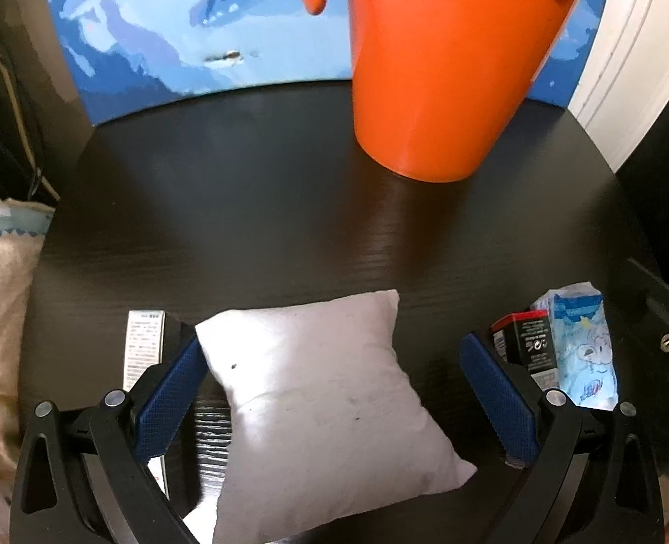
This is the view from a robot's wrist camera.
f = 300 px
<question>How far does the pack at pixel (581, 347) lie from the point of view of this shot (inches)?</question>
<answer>Approx. 4.3 inches</answer>
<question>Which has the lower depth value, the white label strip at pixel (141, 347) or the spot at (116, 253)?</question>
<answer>The white label strip at pixel (141, 347)</answer>
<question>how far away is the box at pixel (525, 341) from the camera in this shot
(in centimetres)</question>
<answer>Approx. 10.6 centimetres</answer>
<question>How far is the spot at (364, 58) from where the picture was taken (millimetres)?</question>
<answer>Approx. 115 millimetres</answer>
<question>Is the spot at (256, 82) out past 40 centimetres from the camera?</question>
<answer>No</answer>
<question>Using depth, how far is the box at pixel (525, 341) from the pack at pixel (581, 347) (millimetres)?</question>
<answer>Approx. 43 millimetres</answer>
